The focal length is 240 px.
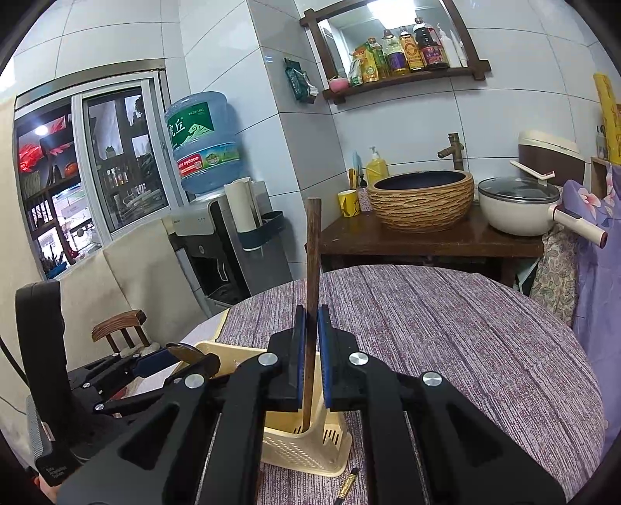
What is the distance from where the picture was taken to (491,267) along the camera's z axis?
54.4 centimetres

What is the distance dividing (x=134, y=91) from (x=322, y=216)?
1089 millimetres

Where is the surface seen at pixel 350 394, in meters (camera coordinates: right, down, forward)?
(0.013, 0.047, 0.067)

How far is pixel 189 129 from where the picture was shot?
67.5 centimetres

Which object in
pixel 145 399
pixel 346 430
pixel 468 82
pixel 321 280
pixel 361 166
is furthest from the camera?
pixel 361 166

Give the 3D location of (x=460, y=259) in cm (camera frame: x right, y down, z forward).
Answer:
(42.6, 2.2, 58.4)

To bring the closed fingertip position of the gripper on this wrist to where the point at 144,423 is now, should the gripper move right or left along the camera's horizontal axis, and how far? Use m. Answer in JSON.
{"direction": "left", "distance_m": 0.049}

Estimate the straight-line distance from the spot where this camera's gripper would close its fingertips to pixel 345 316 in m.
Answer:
0.32

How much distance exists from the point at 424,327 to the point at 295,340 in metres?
0.33

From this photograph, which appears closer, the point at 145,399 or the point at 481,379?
the point at 145,399

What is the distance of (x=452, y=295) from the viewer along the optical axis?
387 millimetres

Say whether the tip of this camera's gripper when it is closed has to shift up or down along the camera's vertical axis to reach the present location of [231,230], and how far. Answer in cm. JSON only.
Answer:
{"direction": "up", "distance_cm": 10.6}

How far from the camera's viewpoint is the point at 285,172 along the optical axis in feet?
2.74

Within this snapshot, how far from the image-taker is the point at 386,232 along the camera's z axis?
29.70 inches

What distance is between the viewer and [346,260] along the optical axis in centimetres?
83.2

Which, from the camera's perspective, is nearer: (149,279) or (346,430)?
(346,430)

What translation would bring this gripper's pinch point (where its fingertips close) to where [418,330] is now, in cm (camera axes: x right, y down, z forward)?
(17.3, 9.1, 21.3)

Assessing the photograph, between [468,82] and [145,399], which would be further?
[468,82]

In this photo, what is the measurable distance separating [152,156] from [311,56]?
35.05 inches

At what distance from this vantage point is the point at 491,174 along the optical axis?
74.7 centimetres

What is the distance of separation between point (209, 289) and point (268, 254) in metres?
0.34

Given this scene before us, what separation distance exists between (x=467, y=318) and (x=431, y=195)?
373 millimetres

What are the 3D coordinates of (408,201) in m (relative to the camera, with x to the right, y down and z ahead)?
(0.274, -0.139, 0.615)

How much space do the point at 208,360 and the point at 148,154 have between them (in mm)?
1086

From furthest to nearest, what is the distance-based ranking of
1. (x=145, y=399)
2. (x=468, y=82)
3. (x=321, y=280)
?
1. (x=468, y=82)
2. (x=321, y=280)
3. (x=145, y=399)

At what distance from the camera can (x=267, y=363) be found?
0.08 m

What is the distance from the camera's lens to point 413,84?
2.476ft
